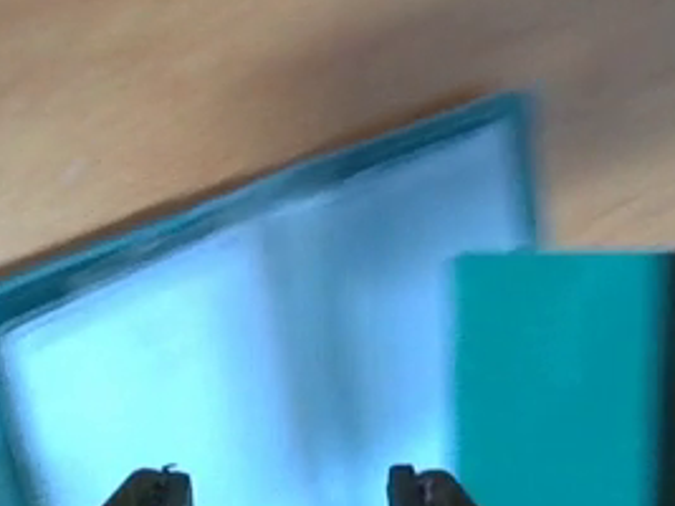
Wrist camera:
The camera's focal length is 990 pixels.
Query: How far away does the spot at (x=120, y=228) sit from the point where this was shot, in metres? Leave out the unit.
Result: 0.190
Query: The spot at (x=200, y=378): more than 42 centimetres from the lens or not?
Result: no
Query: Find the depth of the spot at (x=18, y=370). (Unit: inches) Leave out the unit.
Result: 6.8
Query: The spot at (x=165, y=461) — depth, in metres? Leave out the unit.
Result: 0.195
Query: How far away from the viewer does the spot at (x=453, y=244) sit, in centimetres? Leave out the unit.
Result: 24.1
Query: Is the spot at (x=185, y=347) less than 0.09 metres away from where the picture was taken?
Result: no
